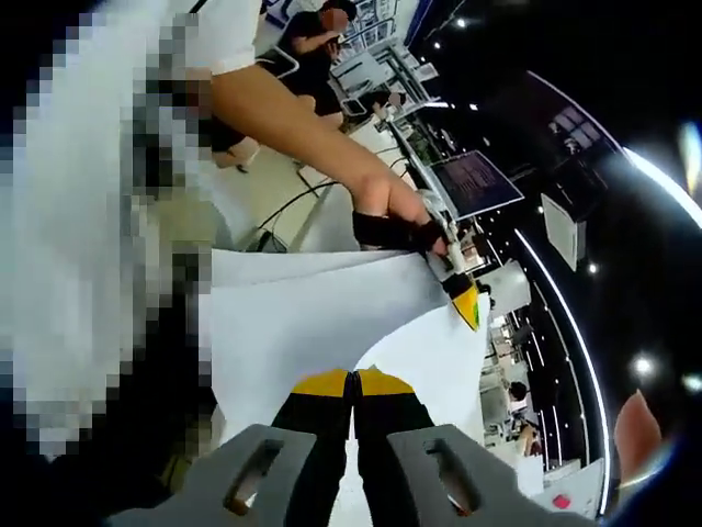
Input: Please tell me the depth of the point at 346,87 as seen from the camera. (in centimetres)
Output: Looks like 303.4 centimetres.
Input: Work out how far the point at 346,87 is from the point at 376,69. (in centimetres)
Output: approx 64.1 centimetres
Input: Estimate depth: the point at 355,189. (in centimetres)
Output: Estimated at 23.5 centimetres.
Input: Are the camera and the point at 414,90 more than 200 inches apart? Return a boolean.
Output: False
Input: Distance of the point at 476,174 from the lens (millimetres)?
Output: The camera is 662 millimetres from the point at 476,174.
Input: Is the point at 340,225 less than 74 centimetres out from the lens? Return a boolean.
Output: True
